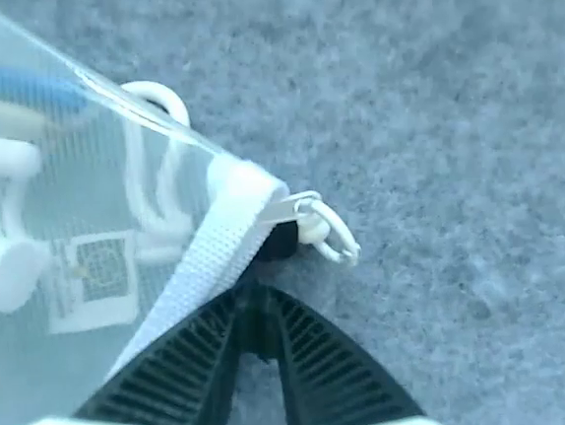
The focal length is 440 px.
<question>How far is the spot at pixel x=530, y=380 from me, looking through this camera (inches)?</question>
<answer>5.1 in</answer>
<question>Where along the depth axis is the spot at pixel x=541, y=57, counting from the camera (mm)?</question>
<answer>143 mm</answer>
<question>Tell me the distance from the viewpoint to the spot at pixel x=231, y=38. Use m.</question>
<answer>0.146 m</answer>
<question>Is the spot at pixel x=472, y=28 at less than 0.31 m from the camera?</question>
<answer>yes</answer>
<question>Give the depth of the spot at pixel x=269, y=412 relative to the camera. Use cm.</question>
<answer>13.1 cm</answer>
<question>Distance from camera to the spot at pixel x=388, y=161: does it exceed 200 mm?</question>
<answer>no</answer>
